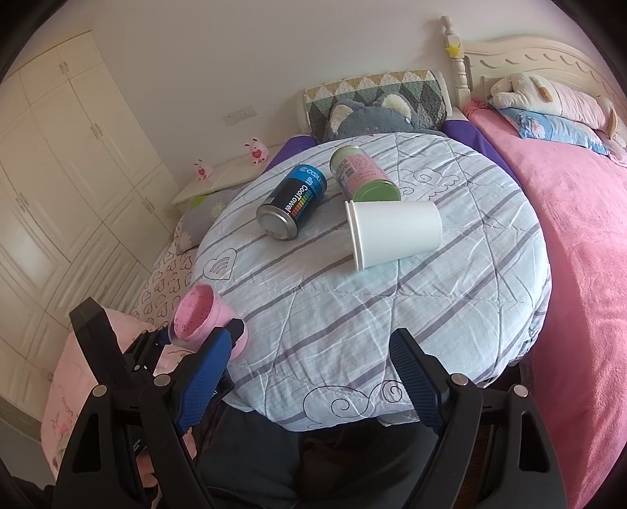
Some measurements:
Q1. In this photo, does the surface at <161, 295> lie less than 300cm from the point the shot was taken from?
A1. Yes

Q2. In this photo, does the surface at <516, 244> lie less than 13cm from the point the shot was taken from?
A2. No

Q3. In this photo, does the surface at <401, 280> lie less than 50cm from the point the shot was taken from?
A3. Yes

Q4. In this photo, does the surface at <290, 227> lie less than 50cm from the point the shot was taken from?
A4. Yes

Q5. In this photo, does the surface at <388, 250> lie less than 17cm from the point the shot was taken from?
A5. No

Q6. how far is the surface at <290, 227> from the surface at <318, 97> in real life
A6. 102.9cm

